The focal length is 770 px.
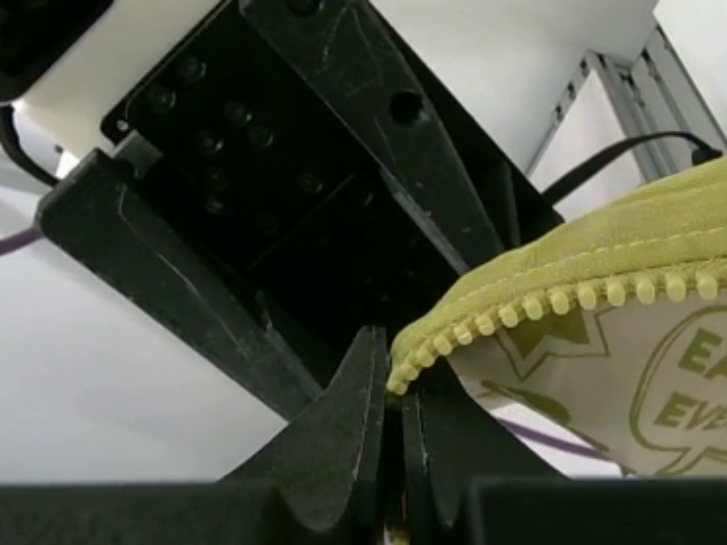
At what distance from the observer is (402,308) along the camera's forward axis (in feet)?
0.708

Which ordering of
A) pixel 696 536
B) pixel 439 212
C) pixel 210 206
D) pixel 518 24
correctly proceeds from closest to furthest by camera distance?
pixel 696 536 → pixel 439 212 → pixel 210 206 → pixel 518 24

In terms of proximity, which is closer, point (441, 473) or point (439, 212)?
point (441, 473)

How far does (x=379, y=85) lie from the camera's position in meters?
0.167

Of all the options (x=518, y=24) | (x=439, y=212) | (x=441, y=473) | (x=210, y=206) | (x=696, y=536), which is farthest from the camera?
(x=518, y=24)

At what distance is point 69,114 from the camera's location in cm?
18.9

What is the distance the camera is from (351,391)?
10.8 cm

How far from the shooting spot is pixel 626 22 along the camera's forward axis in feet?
2.588

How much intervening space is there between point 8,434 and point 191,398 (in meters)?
0.325

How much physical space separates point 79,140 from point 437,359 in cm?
11.6

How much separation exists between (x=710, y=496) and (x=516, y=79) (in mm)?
854

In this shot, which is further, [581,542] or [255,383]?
[255,383]

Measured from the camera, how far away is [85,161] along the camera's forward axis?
17.5 centimetres

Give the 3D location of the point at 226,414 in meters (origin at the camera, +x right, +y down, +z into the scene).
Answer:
(-0.218, 0.226, 1.264)

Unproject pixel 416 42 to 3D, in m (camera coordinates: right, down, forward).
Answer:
(0.057, -0.248, 0.815)

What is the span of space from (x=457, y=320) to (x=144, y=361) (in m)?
1.128

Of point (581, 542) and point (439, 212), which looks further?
point (439, 212)

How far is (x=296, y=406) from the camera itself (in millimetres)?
172

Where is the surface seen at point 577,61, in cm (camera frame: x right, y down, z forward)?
(23.5, -23.2, 82.3)

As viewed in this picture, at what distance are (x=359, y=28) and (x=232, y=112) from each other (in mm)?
40

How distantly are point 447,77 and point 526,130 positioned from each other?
0.118 meters

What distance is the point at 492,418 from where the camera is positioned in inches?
3.83

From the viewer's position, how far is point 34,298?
108.9cm
